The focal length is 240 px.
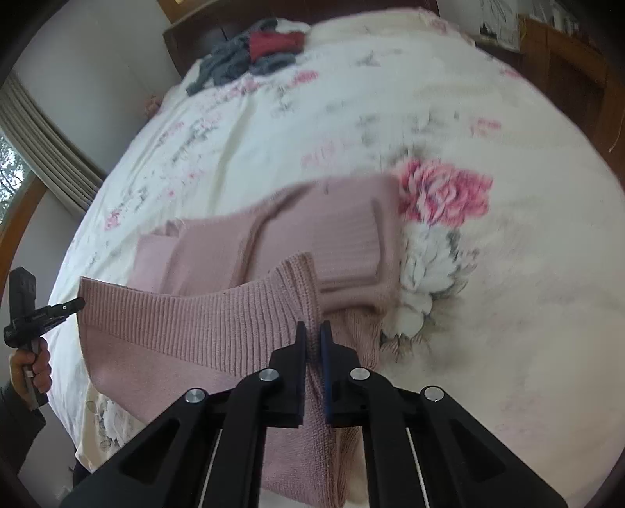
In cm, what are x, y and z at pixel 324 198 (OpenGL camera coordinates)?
(1.4, 8.0, -27.6)

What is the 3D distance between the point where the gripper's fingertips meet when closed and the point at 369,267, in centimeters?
9.7

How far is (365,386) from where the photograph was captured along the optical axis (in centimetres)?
6.9

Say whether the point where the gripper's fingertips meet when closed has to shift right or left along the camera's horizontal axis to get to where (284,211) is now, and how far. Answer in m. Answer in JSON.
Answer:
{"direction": "left", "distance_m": 0.037}

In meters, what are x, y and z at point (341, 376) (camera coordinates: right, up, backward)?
(0.010, -0.039, -0.077)

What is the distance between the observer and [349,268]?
21.5cm

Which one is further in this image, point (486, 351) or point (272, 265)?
point (272, 265)

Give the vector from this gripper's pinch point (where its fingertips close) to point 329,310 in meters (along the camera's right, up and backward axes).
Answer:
(0.013, -0.001, -0.075)

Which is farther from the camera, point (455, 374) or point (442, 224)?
point (442, 224)

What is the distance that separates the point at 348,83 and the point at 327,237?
431 millimetres

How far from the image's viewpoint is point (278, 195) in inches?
12.36

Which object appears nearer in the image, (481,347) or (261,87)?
(481,347)

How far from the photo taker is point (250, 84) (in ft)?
2.078

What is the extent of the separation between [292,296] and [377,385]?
64mm

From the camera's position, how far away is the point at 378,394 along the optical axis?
65 mm

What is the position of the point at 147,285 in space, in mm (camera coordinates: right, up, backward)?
(-285, -33, -339)

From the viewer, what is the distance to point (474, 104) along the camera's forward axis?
278 millimetres

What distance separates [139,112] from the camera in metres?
1.256

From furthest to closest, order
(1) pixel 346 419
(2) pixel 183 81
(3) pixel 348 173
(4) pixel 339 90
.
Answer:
1. (2) pixel 183 81
2. (4) pixel 339 90
3. (3) pixel 348 173
4. (1) pixel 346 419

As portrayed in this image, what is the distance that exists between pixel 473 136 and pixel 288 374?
36.2 centimetres

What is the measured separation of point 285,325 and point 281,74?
0.819 meters

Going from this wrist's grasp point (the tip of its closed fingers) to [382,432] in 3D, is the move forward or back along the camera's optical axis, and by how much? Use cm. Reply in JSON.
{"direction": "back", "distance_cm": 8.0}

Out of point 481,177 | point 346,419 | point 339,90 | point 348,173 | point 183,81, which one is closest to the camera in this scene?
point 346,419

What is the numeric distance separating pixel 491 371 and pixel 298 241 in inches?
9.01

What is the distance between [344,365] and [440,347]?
12.7cm

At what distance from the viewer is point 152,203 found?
46.8cm

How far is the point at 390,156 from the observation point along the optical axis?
0.901 ft
